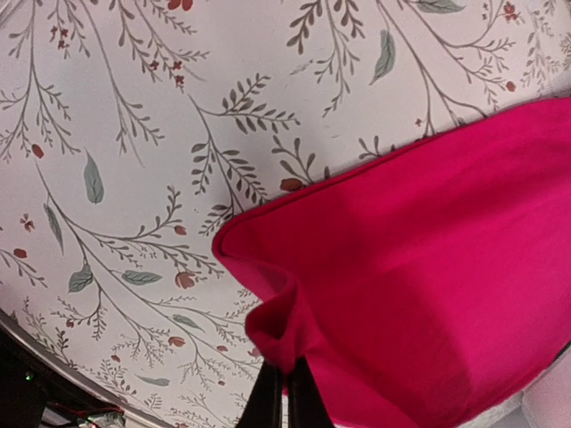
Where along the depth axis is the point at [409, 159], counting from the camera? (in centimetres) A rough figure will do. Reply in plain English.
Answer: The distance between the lens and the point at [409, 159] is 15 centimetres.
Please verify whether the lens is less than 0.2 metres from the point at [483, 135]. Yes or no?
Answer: yes
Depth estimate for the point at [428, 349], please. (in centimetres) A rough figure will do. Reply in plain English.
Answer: Relative to the camera, the point at [428, 349] sits at a depth of 24 centimetres.
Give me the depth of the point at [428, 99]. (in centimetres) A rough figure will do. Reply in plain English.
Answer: Seen from the camera, the point at [428, 99] lies at a depth of 14 centimetres.
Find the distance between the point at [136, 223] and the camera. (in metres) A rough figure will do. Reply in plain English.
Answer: From the lens, the point at [136, 223] is about 0.14 metres away.
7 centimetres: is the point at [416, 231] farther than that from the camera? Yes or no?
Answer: yes
